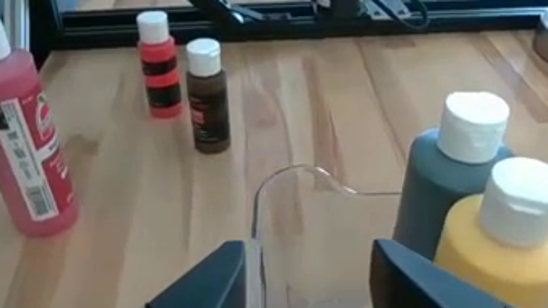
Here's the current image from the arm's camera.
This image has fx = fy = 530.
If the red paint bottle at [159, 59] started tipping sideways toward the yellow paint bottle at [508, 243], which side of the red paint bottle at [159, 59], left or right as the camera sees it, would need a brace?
right
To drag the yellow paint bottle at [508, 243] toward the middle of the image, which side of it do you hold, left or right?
left
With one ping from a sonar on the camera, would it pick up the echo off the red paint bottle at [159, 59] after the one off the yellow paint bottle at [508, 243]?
yes
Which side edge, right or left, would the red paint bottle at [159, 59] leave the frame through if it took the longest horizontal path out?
right
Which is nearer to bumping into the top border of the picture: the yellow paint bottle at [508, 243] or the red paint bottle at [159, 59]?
the red paint bottle
